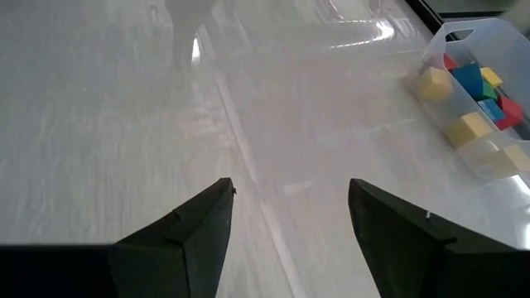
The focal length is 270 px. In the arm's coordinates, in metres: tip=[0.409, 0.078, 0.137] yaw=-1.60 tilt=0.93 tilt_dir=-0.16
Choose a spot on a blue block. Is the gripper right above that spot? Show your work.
Blue block: at (490, 108)
Spot straight below the gripper: (248, 256)
Offset right in the picture ≈ 0.307 m
Offset up in the picture ≈ 0.185 m
Picture right, in the arm's axes = (cos(yaw), sin(yaw)) = (cos(-1.60), sin(-1.60)) = (-0.029, -1.000)
Picture up, in the arm's axes = (-sin(yaw), cos(yaw)) = (1.000, -0.029)
Move = offset right * picture right + offset up * picture up = 0.307 * (-0.029, -1.000) + 0.185 * (1.000, -0.029) = (0.176, -0.312) m
Goal = tip + move = (0.409, 0.078) + (0.176, -0.312) = (0.585, -0.234) m
Distance to move = sqrt(0.176^2 + (-0.312)^2) = 0.358 m
Lined up (within 0.02 m)? 0.358 >= 0.02, so no
